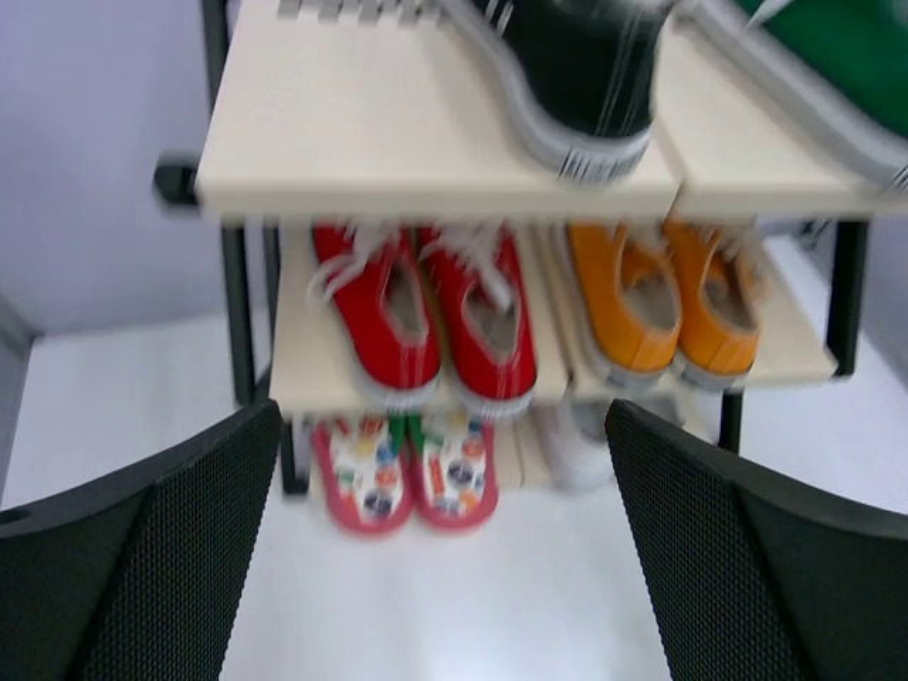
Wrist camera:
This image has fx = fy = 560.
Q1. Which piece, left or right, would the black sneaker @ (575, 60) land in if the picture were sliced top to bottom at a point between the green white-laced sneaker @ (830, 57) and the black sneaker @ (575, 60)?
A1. left

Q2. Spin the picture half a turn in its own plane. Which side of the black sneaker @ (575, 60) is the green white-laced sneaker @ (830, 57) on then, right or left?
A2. left

